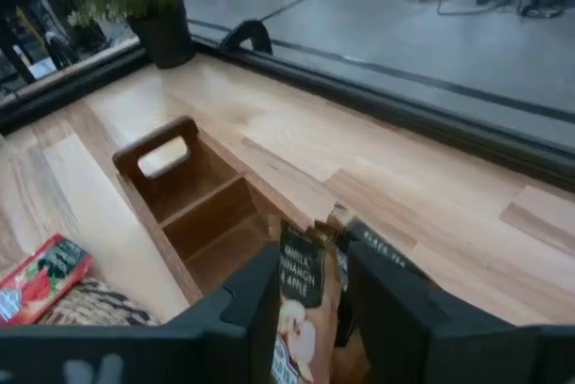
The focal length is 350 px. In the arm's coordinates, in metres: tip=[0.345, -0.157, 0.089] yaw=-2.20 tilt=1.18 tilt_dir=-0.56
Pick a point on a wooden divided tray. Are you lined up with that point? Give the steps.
Wooden divided tray: pixel (202, 208)
Going straight down, the gripper lands at: (326, 313)
Gap right in the picture ≈ -0.075 m
Gap up in the picture ≈ 0.093 m
Picture right, in the arm's axes = (cos(yaw), sin(yaw)) = (cos(-2.20), sin(-2.20)) = (-0.589, -0.808)
Picture up, in the arm's axes = (-sin(yaw), cos(yaw)) = (0.808, -0.589)
Move = gap right × picture right + gap up × picture up = -0.075 × (-0.589, -0.808) + 0.093 × (0.808, -0.589) = (0.119, 0.006) m
New position = tip + move = (0.345, -0.157) + (0.119, 0.006) = (0.464, -0.151) m
Length of the move = √(0.119² + 0.006²) = 0.119 m
Lined up (within 0.02 m)? 0.119 ≥ 0.02, so no
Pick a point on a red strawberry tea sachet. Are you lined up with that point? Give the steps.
Red strawberry tea sachet: pixel (18, 300)
Going straight down, the gripper lands at: (326, 313)
Gap right in the picture ≈ -0.218 m
Gap up in the picture ≈ 0.060 m
Picture right, in the arm's axes = (cos(yaw), sin(yaw)) = (cos(-2.20), sin(-2.20)) = (-0.589, -0.808)
Picture up, in the arm's axes = (-sin(yaw), cos(yaw)) = (0.808, -0.589)
Move = gap right × picture right + gap up × picture up = -0.218 × (-0.589, -0.808) + 0.060 × (0.808, -0.589) = (0.177, 0.141) m
New position = tip + move = (0.345, -0.157) + (0.177, 0.141) = (0.522, -0.016) m
Length of the move = √(0.177² + 0.141²) = 0.226 m
Lined up (within 0.02 m)? 0.226 ≥ 0.02, so no
